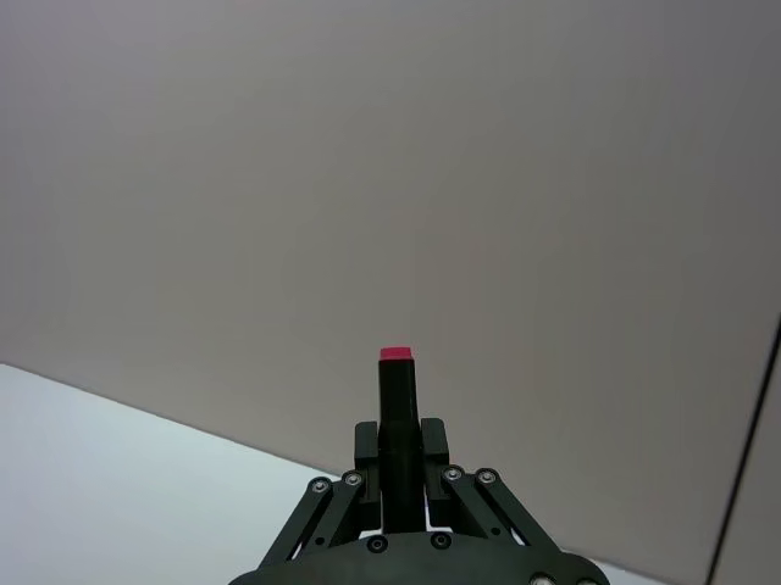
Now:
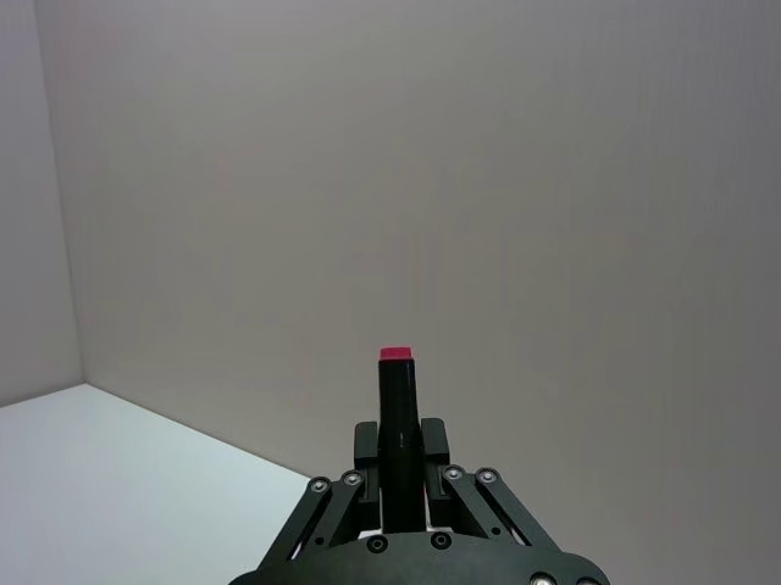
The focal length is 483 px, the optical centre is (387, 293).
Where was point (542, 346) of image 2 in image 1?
[422, 321]
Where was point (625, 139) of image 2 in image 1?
[484, 138]
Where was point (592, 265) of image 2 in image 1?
[460, 250]
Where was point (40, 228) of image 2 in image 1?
out of view
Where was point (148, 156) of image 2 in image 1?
[23, 126]
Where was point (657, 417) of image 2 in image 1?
[515, 378]
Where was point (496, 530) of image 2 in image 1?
on the gripper
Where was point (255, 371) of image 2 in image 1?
[167, 344]
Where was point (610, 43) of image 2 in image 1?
[469, 46]
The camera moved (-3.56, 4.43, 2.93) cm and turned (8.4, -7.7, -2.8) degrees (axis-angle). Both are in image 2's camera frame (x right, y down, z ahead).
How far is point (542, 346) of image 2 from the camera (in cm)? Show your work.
In image 1: (422, 321)
Lens distortion: small
Without the rotation = (422, 321) rotated by (-8.4, 7.7, 2.8) degrees = (487, 398)
Parallax in x = 487 - 542 = -55 px
Pixels from centre = 487 - 387 = 100 px
Depth = (focal length · move right - pixels from centre · move ahead) / parallax = (483 · (-3.56) - 100 · 2.93) / (-55) = (-1719.48 - 293) / (-55) = -2012.48 / (-55) = 36.6 cm
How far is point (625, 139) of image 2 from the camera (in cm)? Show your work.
In image 1: (484, 138)
Lens distortion: small
Without the rotation = (484, 138) rotated by (-8.4, 7.7, 2.8) degrees = (555, 215)
Parallax in y = 215 - 139 = 76 px
Pixels from centre = 215 - 293 = -78 px
Depth = (focal length · move down - pixels from centre · move ahead) / parallax = (483 · 4.43 - (-78) · 2.93) / 76 = (2139.69 - (-228.54)) / 76 = 2368.23 / 76 = 31.2 cm
